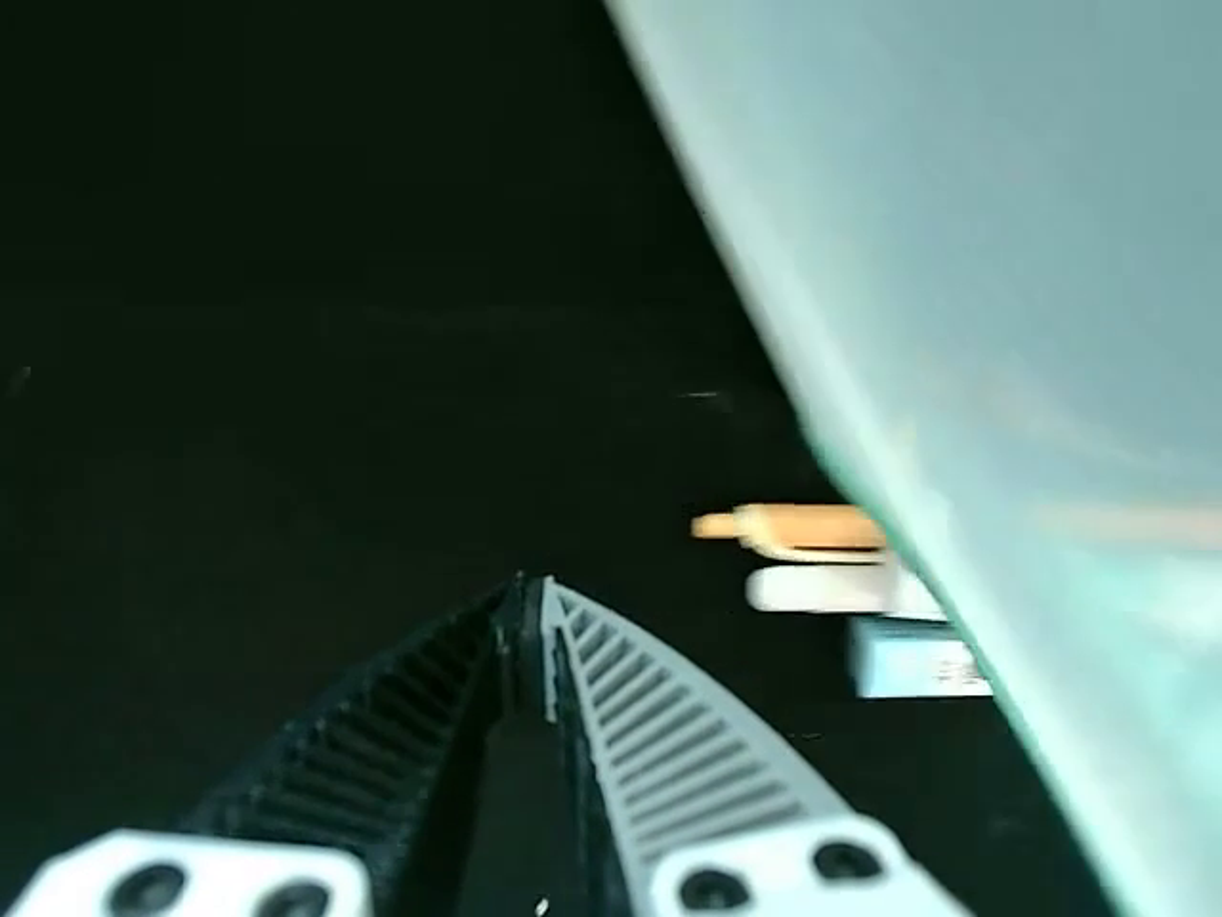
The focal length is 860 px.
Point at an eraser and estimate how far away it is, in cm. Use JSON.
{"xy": [917, 661], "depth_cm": 22.6}
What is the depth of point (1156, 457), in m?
0.215
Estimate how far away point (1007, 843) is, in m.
0.245
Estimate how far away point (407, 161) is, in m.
0.201
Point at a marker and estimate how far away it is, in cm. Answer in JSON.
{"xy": [831, 591], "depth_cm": 22.3}
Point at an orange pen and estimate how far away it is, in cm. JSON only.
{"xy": [802, 526], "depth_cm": 21.8}
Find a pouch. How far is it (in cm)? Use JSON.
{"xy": [993, 287], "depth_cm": 20.6}
